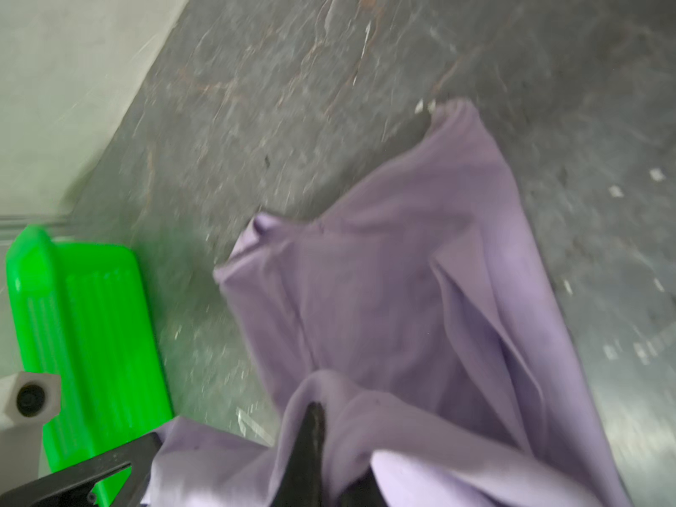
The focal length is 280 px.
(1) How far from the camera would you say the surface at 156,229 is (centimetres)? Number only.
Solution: 35
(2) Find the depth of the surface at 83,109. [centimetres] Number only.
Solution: 36
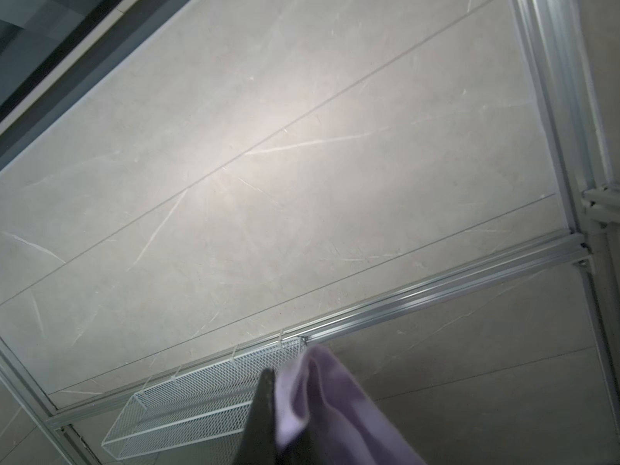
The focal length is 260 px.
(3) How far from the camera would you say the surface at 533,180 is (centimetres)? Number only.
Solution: 40
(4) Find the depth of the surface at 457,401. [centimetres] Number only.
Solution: 51
